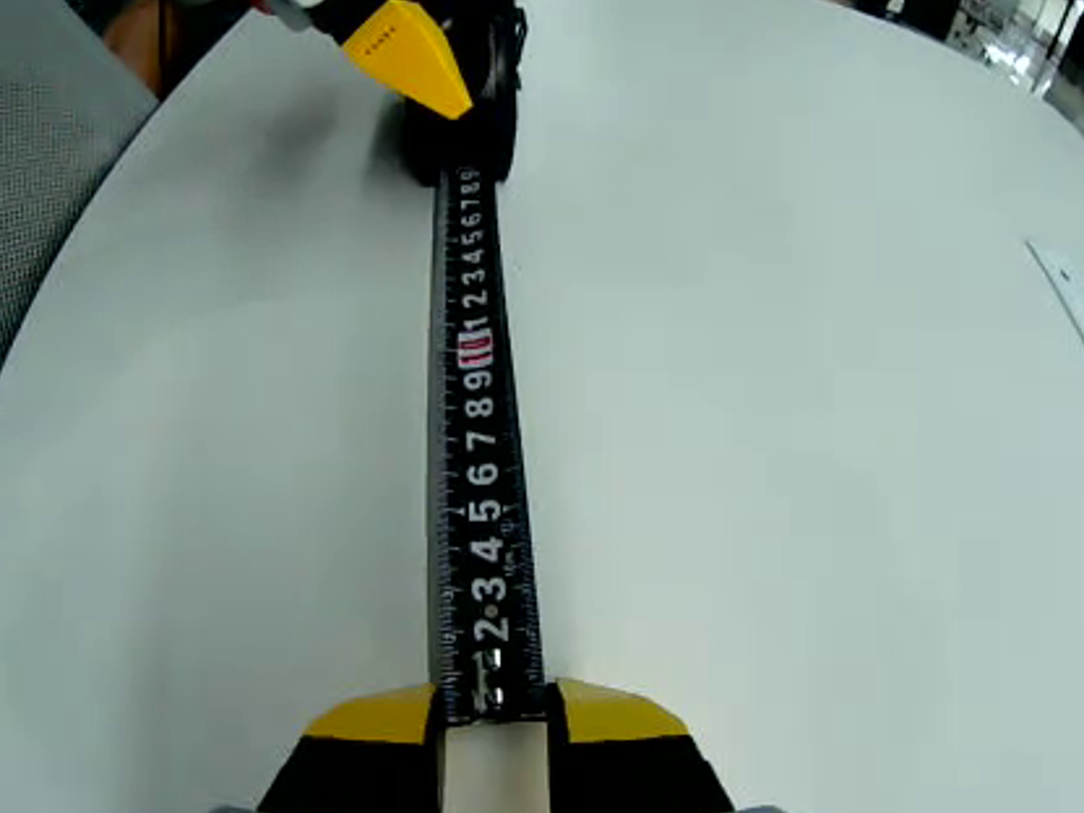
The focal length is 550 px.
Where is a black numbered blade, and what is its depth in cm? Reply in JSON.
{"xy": [491, 670], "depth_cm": 11.5}
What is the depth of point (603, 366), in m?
0.171
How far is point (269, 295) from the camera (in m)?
0.192
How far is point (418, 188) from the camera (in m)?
0.217
